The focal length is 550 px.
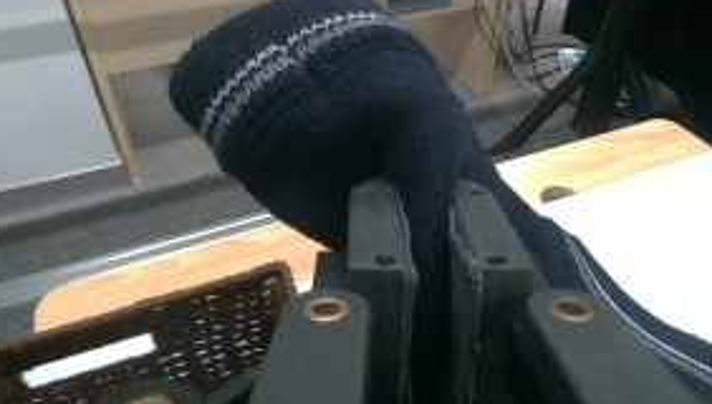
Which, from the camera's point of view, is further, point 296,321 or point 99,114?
point 99,114

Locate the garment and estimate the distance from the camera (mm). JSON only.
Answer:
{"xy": [332, 104], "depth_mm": 94}

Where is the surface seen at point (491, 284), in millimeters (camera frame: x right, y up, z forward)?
(18, -11, 74)

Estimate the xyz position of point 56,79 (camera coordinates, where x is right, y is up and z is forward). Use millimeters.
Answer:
(-697, 286, 1273)

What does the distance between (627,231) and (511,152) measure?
1.151 metres

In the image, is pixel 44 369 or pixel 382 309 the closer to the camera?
pixel 382 309

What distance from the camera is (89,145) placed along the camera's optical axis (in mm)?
1406

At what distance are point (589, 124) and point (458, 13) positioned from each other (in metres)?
0.572

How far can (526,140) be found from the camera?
5.480 ft

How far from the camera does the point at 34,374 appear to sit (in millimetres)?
348

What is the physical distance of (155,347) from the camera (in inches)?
14.44

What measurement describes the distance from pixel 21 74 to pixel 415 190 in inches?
55.20

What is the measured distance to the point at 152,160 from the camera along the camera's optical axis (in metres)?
1.606

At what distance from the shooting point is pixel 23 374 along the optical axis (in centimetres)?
34.1

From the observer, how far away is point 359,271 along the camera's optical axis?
0.075m

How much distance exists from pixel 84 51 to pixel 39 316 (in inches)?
37.85

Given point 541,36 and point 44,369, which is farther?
point 541,36

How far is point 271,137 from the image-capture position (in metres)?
0.096
